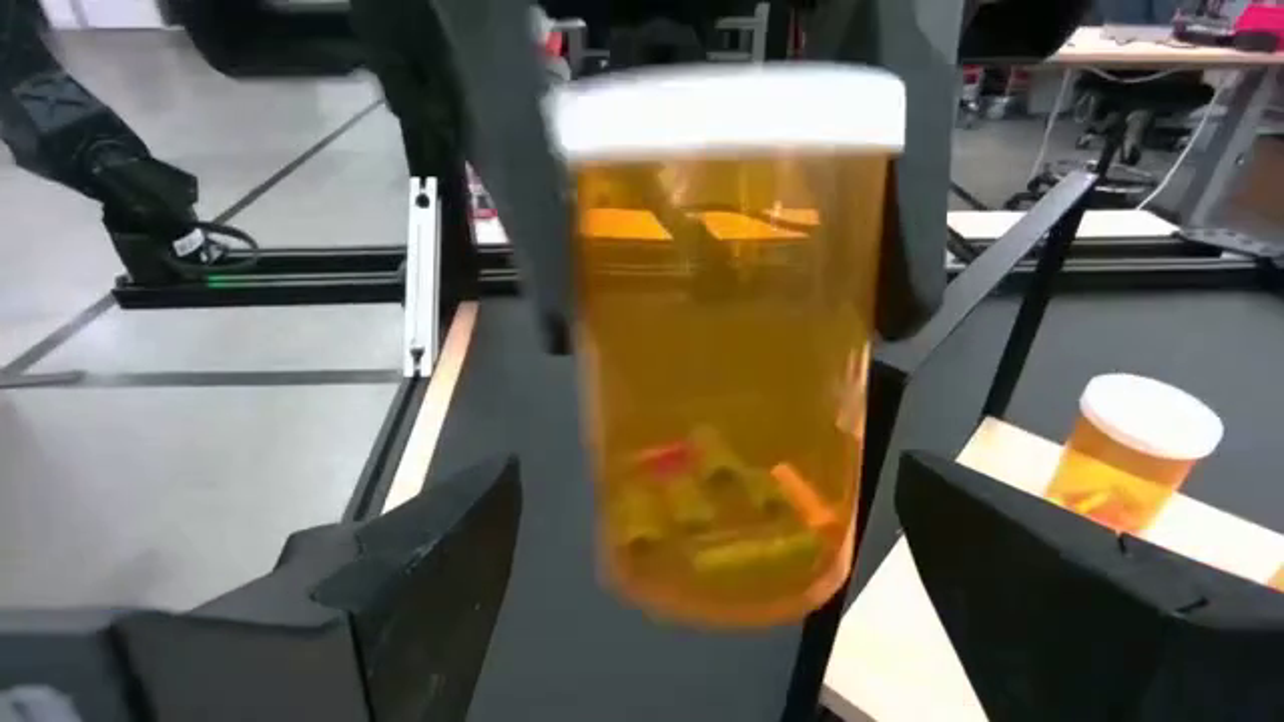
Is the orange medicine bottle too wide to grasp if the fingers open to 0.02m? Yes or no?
Yes
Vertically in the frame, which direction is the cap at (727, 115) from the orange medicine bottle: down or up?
up
